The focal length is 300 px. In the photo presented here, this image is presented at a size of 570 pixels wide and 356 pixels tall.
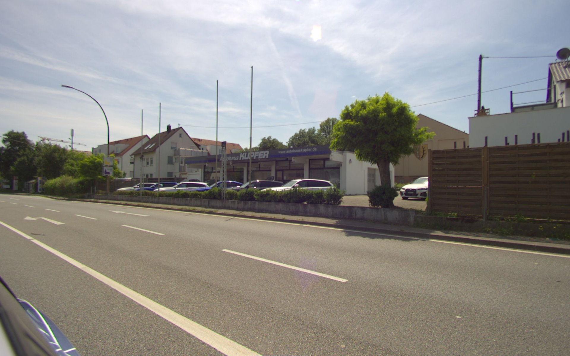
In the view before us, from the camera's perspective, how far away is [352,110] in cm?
1018

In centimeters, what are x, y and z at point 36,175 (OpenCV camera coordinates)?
(-5142, -25, 6232)

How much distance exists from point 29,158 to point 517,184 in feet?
265

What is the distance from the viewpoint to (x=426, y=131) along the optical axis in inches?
396

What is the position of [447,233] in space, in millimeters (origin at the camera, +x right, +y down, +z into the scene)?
(4001, 1325, 7116)

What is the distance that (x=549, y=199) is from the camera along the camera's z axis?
6.86m

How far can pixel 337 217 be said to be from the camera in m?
10.7

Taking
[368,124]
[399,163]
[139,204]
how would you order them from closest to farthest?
1. [368,124]
2. [399,163]
3. [139,204]

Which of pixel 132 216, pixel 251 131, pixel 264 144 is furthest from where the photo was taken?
pixel 264 144

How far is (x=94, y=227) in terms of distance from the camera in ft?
32.9

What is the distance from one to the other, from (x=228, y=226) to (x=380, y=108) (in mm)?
6224

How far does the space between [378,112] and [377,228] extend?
3689mm

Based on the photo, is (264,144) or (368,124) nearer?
(368,124)

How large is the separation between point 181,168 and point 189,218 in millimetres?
41016

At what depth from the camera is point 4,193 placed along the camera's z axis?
218 ft

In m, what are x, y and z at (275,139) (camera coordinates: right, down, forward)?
(-1.06, -7.68, 62.35)

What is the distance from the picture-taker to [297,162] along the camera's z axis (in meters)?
26.0

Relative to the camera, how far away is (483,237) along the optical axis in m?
6.75

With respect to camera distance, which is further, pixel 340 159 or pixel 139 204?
pixel 340 159

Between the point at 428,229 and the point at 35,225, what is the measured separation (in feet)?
44.5

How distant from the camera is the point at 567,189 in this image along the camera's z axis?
6.67 m

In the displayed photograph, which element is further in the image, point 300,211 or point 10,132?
point 10,132

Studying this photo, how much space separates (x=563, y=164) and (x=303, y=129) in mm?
49717
